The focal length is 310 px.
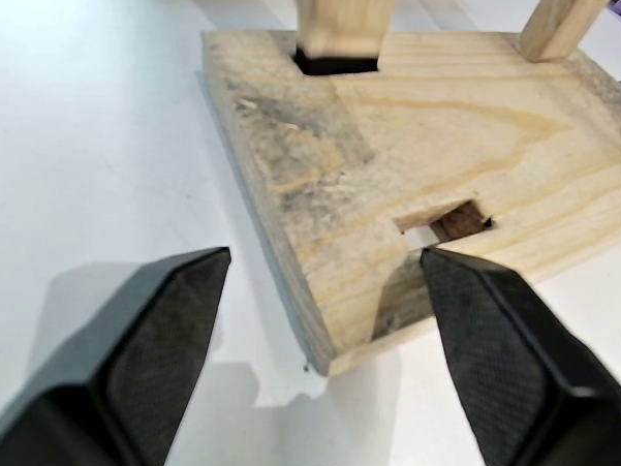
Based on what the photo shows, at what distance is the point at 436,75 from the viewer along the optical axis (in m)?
0.163

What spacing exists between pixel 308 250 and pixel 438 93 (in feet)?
0.364

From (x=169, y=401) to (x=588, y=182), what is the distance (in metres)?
0.188

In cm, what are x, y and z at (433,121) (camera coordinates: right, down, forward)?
(5.6, -5.1, 14.4)

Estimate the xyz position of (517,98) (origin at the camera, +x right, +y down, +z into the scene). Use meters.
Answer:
(0.111, -0.072, 0.169)

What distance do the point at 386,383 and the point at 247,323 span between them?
57mm

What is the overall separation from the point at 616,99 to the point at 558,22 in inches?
2.50

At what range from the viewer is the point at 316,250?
10.2cm

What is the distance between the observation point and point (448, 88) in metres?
0.160

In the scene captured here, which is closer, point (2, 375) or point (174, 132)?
point (2, 375)

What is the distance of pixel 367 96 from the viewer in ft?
0.472

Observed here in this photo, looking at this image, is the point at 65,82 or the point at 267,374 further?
the point at 65,82

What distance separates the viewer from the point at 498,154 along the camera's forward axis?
5.60 inches

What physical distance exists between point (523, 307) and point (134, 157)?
0.157 metres

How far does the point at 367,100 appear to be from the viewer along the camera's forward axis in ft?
0.466

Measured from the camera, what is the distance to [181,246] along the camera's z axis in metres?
0.128

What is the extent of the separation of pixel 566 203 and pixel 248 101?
143mm

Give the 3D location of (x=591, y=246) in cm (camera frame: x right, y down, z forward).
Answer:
(11.5, 0.6, 12.5)

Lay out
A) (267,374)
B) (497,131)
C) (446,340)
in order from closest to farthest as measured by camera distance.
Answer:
(446,340)
(267,374)
(497,131)

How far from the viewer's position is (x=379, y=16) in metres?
0.148

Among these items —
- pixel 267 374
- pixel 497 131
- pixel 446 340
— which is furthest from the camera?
pixel 497 131

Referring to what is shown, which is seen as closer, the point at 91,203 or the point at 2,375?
the point at 2,375

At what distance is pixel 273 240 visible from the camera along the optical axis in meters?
0.118
